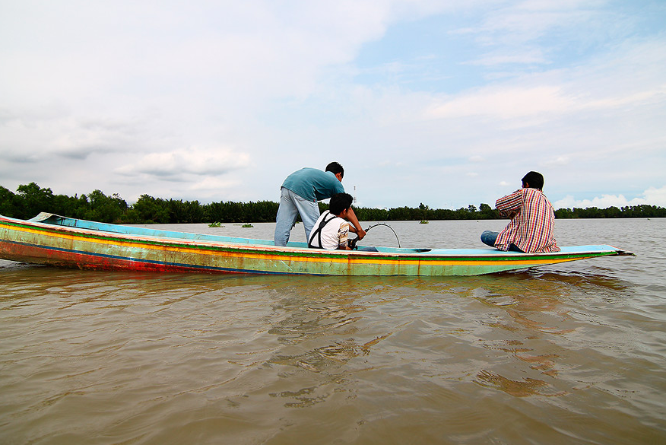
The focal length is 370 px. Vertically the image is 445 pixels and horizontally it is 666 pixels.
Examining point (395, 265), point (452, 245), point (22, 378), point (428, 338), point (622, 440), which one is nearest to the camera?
point (622, 440)

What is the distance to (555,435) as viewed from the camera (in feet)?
5.36

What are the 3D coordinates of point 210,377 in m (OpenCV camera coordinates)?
(-0.71, 0.90, 2.16)

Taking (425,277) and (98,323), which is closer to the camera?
(98,323)

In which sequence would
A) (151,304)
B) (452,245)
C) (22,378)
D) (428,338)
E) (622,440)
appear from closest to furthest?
(622,440) → (22,378) → (428,338) → (151,304) → (452,245)

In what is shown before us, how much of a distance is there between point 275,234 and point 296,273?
1.02 meters

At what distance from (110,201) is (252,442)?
6188cm

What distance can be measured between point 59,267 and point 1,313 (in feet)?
11.1

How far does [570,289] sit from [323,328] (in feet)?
12.3

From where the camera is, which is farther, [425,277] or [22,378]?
[425,277]

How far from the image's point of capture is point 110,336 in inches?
114

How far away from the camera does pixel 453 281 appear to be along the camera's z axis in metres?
5.62

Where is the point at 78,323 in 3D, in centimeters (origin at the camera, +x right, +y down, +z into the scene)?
(-222, 88, 325)

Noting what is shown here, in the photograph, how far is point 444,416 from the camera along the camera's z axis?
1.77 metres

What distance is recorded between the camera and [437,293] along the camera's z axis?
469 cm

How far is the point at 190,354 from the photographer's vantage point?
254cm

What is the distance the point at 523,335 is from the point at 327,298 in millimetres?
2072

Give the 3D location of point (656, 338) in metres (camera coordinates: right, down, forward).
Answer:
(2.50, 0.90, 2.88)

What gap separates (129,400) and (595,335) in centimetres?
329

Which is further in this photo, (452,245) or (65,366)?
(452,245)

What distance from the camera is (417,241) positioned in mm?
14657

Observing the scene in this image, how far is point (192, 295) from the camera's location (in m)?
4.48

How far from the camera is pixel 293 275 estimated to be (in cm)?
573
